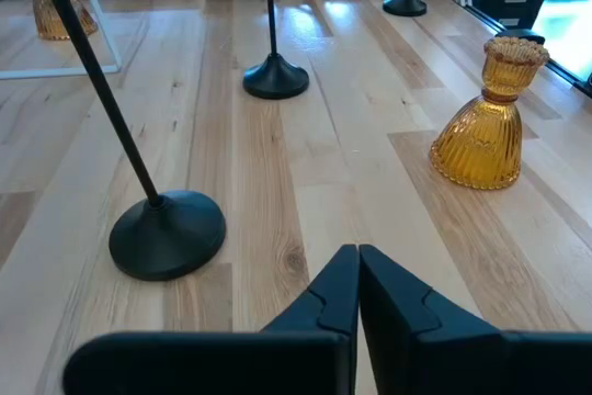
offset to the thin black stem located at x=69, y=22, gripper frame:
Left: 0.112 m, up: 0.074 m and forward: 0.058 m.
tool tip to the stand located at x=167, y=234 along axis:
0.096 m.
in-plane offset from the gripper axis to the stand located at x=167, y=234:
Left: 0.106 m and down: 0.036 m.
